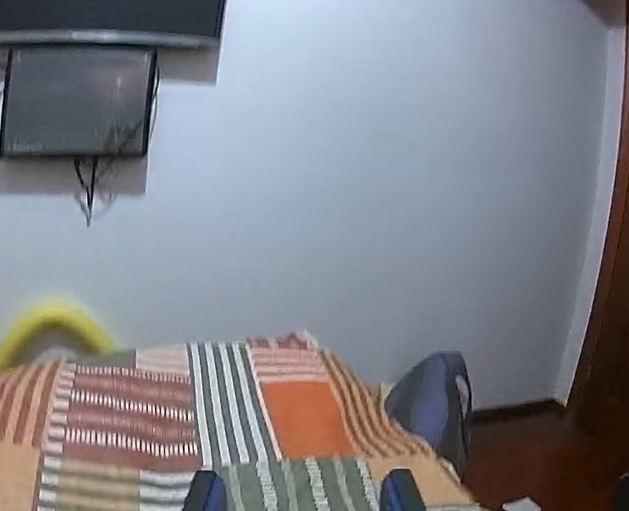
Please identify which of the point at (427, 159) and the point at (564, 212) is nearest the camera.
The closer one is the point at (427, 159).
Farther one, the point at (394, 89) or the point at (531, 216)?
The point at (531, 216) is the more distant one.
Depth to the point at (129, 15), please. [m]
Looks like 1.20 meters.
